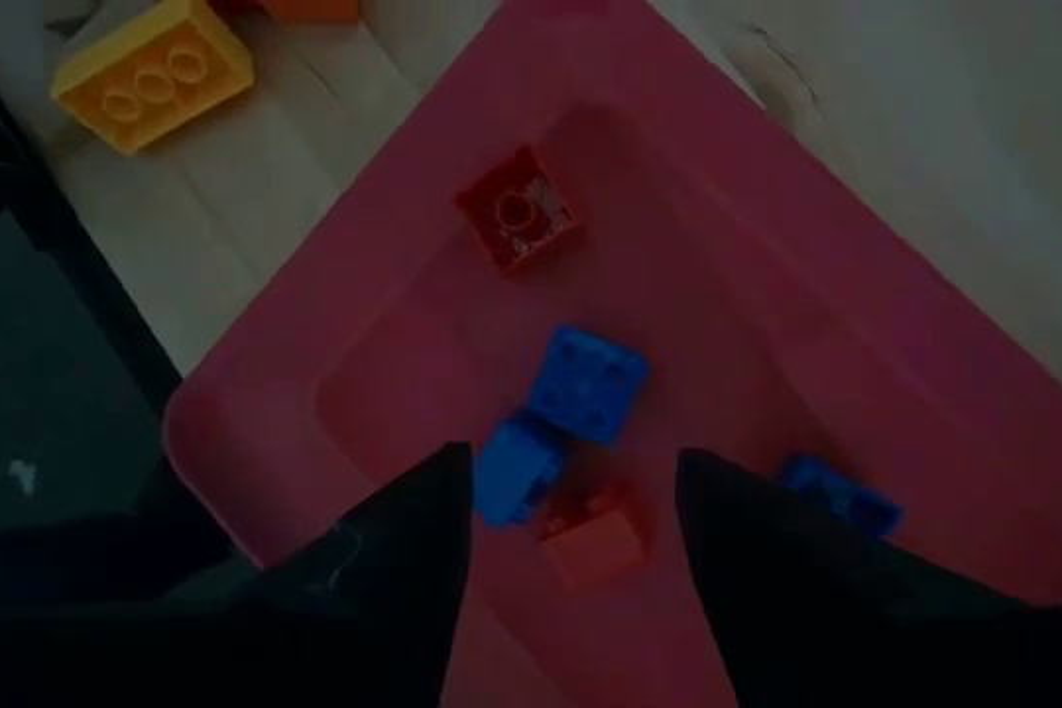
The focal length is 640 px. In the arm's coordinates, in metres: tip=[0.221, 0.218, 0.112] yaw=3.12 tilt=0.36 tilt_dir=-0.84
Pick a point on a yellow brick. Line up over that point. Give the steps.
Yellow brick: at (154, 73)
Going straight down, the gripper lands at: (630, 383)
Gap right in the image ≈ -0.174 m
Gap up in the image ≈ 0.109 m
Image right, in the arm's axes = (cos(yaw), sin(yaw)) = (cos(3.12), sin(3.12)) = (-1.000, 0.022)
Image up, in the arm's axes = (-sin(yaw), cos(yaw)) = (-0.022, -1.000)
Move = gap right × image right + gap up × image up = -0.174 × (-1.000, 0.022) + 0.109 × (-0.022, -1.000) = (0.172, -0.113) m
Target = tip + move = (0.221, 0.218) + (0.172, -0.113) = (0.393, 0.105) m
Length of the move = √(0.172² + (-0.113)²) = 0.206 m
Lined up to begin with (within 0.02 m)? 0.206 ≥ 0.02, so no
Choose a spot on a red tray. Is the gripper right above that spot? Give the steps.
Red tray: at (988, 374)
Going straight down, the gripper lands at: (630, 383)
Gap right in the image ≈ 0.112 m
Gap up in the image ≈ 0.003 m
Image right, in the arm's axes = (cos(yaw), sin(yaw)) = (cos(3.12), sin(3.12)) = (-1.000, 0.022)
Image up, in the arm's axes = (-sin(yaw), cos(yaw)) = (-0.022, -1.000)
Move = gap right × image right + gap up × image up = 0.112 × (-1.000, 0.022) + 0.003 × (-0.022, -1.000) = (-0.112, -0.001) m
Target = tip + move = (0.221, 0.218) + (-0.112, -0.001) = (0.109, 0.217) m
Length of the move = √((-0.112)² + (-0.001)²) = 0.112 m
Lined up (within 0.02 m)? 0.112 ≥ 0.02, so no
